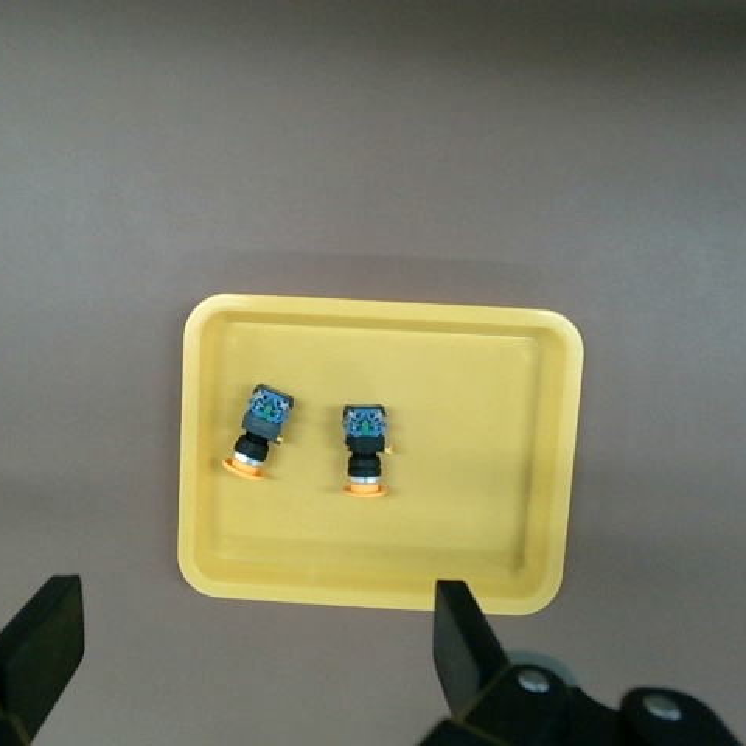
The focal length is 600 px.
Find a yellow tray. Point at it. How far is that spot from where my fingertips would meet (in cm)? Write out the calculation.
Where the fingertips would meet: pixel (265, 594), depth ≈ 16.4 cm
Yellow tray: pixel (476, 381), depth ≈ 52.9 cm
Ahead = object depth - fingertip depth = 52.9 - 16.4 = 36.5 cm
Right of the fingertips ≈ 16.1 cm
Down from the fingertips ≈ -5.4 cm
Straight-line distance = √(ahead² + right² + down²) = √(36.5² + 16.1² + (-5.4)²) = 40.3 cm
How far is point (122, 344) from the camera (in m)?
0.538
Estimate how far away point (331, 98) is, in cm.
51.0
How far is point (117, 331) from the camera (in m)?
0.537
